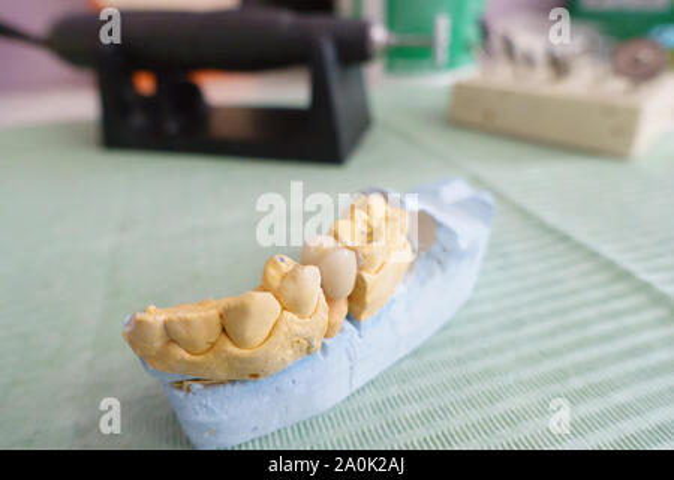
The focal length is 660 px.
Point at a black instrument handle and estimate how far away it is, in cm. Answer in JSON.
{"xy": [211, 38], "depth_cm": 22.9}
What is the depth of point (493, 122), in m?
0.278
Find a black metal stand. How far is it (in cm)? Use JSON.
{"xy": [235, 125], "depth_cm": 26.7}
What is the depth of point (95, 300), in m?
0.156
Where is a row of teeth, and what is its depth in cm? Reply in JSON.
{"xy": [283, 285], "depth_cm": 10.4}
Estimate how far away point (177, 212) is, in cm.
20.2
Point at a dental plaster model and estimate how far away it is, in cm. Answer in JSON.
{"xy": [309, 312], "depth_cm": 10.6}
